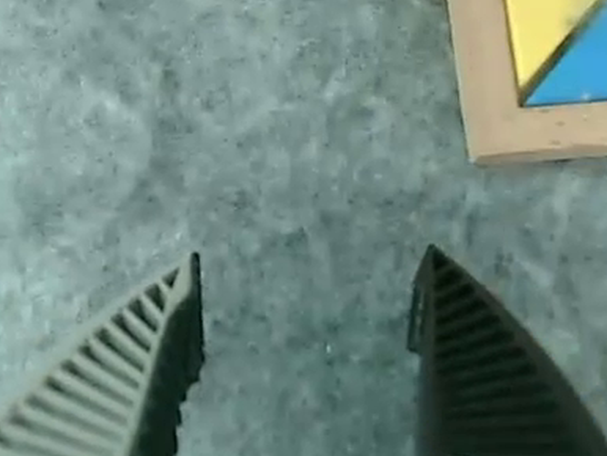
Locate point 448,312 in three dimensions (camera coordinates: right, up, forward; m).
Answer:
(0.022, -0.013, 0.114)

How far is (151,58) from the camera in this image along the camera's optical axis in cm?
15.9

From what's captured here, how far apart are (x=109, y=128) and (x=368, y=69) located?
0.196 feet

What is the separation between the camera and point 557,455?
0.087 m

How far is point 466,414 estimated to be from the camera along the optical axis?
0.306ft

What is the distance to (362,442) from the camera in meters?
0.153

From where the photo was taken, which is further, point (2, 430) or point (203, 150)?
point (203, 150)

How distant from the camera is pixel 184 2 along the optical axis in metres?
0.160

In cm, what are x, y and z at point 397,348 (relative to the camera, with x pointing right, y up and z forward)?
(2.0, -2.5, 15.5)

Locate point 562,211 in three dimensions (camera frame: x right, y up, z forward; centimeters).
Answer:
(5.5, 0.4, 15.7)

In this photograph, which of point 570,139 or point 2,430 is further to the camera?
point 570,139

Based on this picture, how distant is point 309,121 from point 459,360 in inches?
2.86

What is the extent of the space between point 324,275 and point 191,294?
0.045 meters

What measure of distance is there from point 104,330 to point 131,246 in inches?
2.04

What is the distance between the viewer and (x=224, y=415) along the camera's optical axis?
15.3 cm

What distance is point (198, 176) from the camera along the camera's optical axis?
0.515 ft

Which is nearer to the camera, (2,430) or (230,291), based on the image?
(2,430)

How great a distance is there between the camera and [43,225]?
155mm

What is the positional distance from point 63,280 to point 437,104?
9.1cm

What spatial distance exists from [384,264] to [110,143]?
0.066 m

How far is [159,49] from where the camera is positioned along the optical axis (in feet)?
0.522
